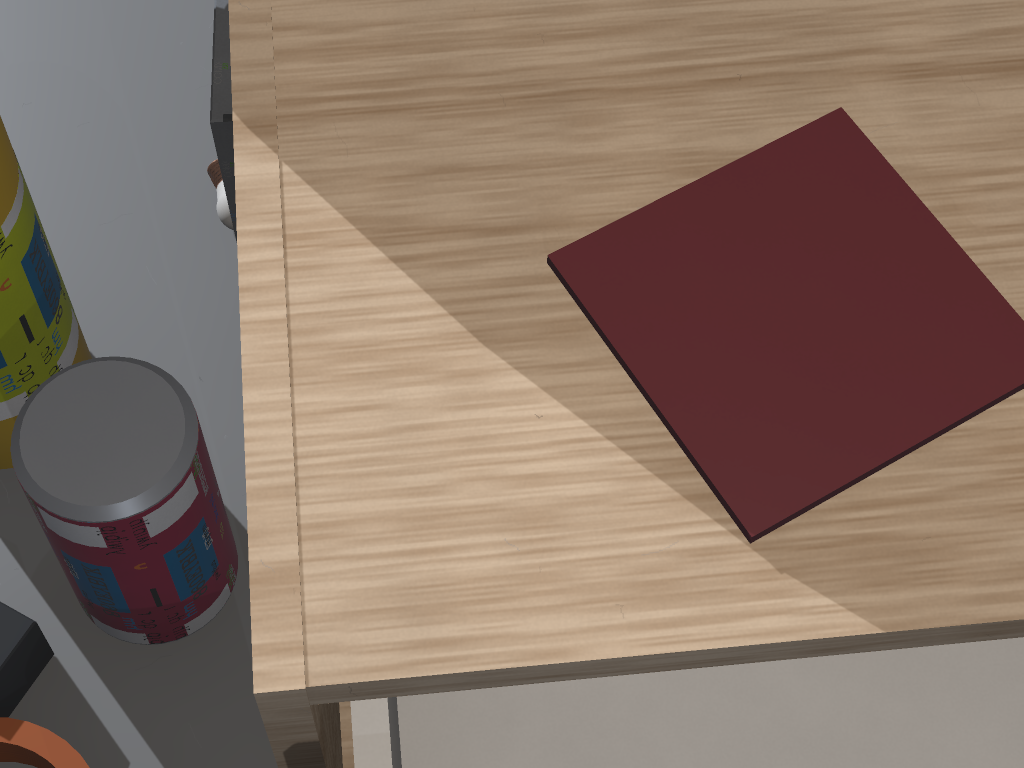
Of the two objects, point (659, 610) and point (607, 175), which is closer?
point (659, 610)

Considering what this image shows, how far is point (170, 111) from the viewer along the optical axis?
2.937ft

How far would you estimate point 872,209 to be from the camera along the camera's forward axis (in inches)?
17.15

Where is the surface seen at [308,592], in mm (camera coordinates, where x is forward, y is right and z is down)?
(393, -42, 43)

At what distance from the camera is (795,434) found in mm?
407

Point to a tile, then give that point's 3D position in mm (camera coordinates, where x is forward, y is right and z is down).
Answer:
(796, 320), at (421, 62, -14)

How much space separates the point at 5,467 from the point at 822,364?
478 mm

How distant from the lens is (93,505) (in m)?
0.66

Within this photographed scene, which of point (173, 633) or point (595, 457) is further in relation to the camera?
point (173, 633)

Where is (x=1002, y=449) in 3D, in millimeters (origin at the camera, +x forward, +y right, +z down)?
(409, 105, 14)

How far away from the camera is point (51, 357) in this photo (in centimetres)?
76.1

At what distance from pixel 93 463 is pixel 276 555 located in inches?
11.35

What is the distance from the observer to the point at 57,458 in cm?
66.9

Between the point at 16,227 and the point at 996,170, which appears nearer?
the point at 996,170

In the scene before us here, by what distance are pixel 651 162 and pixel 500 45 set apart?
49 millimetres

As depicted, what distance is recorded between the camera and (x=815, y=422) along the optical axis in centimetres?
40.9

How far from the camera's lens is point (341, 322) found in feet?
1.39

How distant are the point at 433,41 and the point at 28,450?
27.6cm
